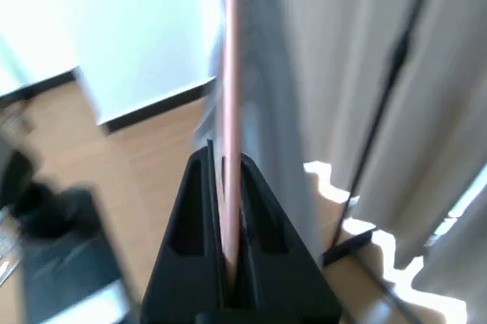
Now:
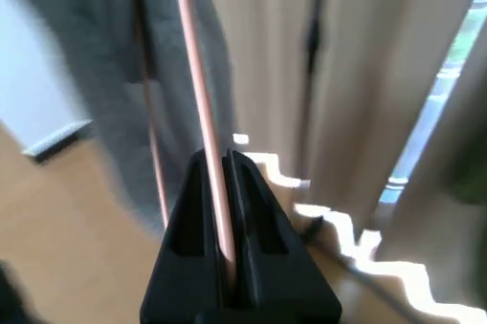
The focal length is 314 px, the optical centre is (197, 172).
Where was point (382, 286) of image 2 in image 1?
[418, 316]
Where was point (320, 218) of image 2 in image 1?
[368, 237]
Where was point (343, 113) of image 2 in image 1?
[415, 131]
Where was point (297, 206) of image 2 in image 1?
[344, 223]
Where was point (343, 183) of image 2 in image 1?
[398, 203]
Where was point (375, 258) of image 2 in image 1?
[416, 286]
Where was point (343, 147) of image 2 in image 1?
[406, 166]
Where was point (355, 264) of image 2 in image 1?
[394, 289]
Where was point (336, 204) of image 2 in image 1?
[384, 223]
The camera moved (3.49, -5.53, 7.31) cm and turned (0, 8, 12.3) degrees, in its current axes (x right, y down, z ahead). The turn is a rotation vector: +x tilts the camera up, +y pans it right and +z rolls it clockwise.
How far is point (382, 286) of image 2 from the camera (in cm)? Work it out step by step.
Same point in image 1: (418, 316)
Lens distortion: small
Without the rotation = (418, 316) rotated by (0, -8, -12.3) degrees = (381, 262)
Shift in y = 262 - 286 = -24 px
Pixels from centre = 262 - 172 = 90 px
Depth = (focal length * move down - pixels from centre * move ahead) / shift = (314 * (-5.53) - 90 * 7.31) / (-24) = (-1736.42 - 657.9) / (-24) = -2394.32 / (-24) = 99.8 cm
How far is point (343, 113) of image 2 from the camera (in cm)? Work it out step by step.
Same point in image 1: (415, 131)
Lens distortion: small
Without the rotation = (415, 131) rotated by (0, -8, -12.3) degrees = (343, 97)
Shift in y = 97 - 113 = -16 px
Pixels from centre = 97 - 172 = -75 px
Depth = (focal length * move down - pixels from centre * move ahead) / shift = (314 * (-5.53) - (-75) * 7.31) / (-16) = (-1736.42 - (-548.25)) / (-16) = -1188.17 / (-16) = 74.3 cm
